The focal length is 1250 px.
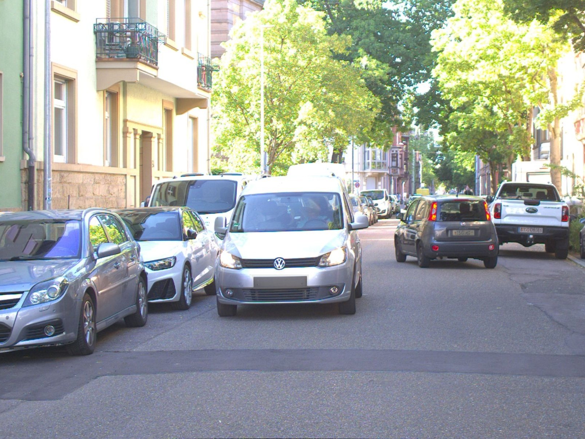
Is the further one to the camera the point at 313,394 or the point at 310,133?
the point at 310,133

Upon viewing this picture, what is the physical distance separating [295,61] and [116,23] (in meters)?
30.1

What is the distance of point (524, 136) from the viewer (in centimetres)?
6227

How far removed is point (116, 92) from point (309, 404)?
21.5 metres

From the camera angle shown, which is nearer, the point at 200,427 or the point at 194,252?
the point at 200,427

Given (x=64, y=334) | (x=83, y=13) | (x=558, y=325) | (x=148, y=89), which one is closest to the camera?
(x=64, y=334)

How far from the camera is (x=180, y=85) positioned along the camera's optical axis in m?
33.6

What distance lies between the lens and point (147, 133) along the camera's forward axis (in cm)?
3250

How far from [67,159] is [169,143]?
865 centimetres

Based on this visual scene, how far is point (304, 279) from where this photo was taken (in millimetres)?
15328

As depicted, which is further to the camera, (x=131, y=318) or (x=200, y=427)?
(x=131, y=318)

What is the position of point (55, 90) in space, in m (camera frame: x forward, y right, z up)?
(25.18, -4.78, 2.58)

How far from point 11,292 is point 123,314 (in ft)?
6.87

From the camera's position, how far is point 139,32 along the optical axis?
1226 inches

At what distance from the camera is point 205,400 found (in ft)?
30.6

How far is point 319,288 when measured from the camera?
15.5m

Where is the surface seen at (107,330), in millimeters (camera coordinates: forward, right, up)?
(12578, -1862, -1114)

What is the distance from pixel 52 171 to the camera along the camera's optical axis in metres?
24.8

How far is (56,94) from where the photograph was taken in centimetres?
2519

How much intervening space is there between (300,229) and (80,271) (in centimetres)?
628

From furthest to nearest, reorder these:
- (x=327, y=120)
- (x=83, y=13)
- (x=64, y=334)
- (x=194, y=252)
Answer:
(x=327, y=120), (x=83, y=13), (x=194, y=252), (x=64, y=334)

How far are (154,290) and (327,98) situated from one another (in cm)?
4581

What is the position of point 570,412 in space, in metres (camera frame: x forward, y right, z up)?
(8.99, 1.99, -1.37)
